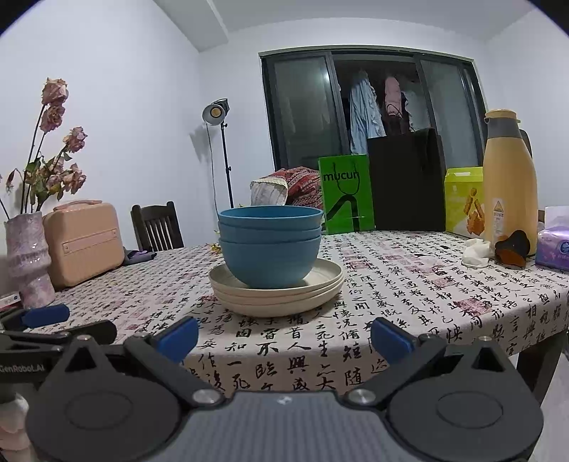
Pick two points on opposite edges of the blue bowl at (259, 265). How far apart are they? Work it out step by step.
Actual size ≈ 12.8 cm
Edge pixels: (226, 265), (315, 261)
Size in the image = sqrt((315 - 226)^2 + (265 - 261)^2) = 89 px
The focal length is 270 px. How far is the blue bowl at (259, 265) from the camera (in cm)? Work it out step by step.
Depth = focal length * actual size / size in the image = 270 * 12.8 / 89 = 38.8 cm
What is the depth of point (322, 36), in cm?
197.1
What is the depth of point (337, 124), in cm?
228.0
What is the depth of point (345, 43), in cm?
197.7
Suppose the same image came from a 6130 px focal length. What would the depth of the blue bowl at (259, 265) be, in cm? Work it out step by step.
Depth = focal length * actual size / size in the image = 6130 * 12.8 / 89 = 881.6 cm
